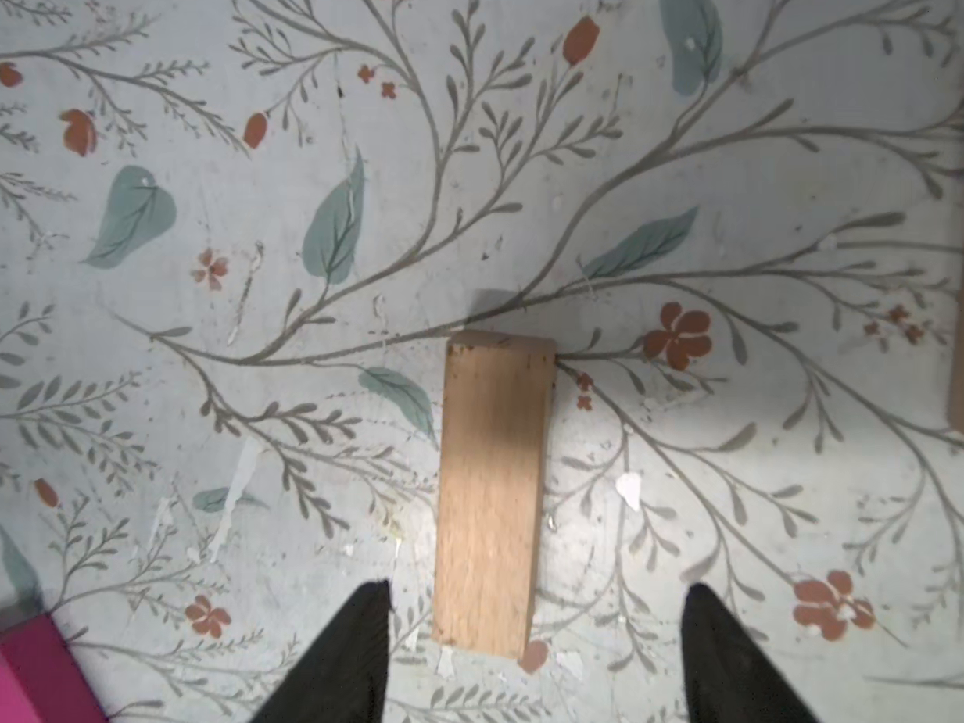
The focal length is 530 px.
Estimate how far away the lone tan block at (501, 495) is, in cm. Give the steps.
Physical size ≈ 2.6 cm
Endpoints: (437, 489), (542, 499)
Size in the image = √((542 - 437)² + (499 - 489)²) = 105 px
Distance = focal length · physical size / size in the image = 530 · 2.6 / 105 = 13.1 cm
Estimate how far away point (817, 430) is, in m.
0.13
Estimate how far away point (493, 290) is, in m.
0.13
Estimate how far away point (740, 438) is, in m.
0.13
